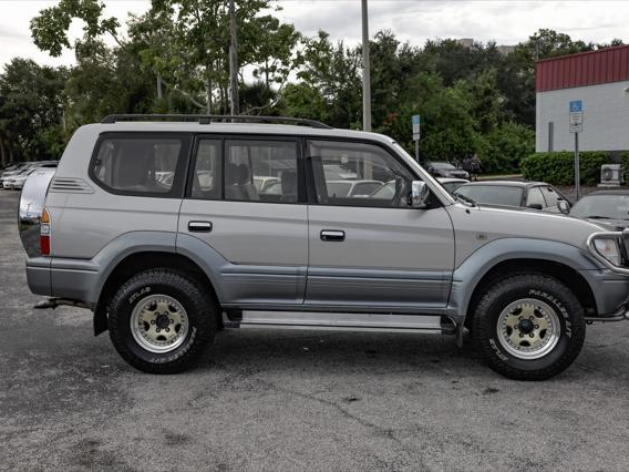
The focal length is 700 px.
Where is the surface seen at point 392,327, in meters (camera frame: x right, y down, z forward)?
(0.61, 0.71, 5.46)

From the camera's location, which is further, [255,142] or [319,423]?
[255,142]

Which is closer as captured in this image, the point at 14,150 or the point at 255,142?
the point at 255,142

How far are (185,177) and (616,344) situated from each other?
4.30m

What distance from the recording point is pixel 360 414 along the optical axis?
4.74m

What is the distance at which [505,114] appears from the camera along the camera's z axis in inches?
2645

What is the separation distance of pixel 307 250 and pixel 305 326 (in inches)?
23.3

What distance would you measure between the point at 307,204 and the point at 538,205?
5398 mm

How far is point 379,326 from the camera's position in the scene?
5466 millimetres

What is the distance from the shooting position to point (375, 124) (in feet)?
130

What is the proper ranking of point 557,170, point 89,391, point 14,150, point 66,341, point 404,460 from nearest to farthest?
point 404,460
point 89,391
point 66,341
point 557,170
point 14,150

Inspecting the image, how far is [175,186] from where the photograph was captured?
571cm

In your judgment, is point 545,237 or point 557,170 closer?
point 545,237

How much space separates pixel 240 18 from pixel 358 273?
51.3 ft

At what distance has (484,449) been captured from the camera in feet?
13.7

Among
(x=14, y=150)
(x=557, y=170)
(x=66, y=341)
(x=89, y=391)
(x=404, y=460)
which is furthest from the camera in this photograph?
(x=14, y=150)

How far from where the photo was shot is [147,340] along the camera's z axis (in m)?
5.73

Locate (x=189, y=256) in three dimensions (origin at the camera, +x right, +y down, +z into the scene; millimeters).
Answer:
(-993, 163, 5595)

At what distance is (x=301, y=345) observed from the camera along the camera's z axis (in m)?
6.64

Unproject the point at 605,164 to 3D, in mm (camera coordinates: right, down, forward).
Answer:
(10457, -2569, 25299)

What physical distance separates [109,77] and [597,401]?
1392 inches

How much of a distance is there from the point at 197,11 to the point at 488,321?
16.5 metres

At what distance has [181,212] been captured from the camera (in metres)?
5.63
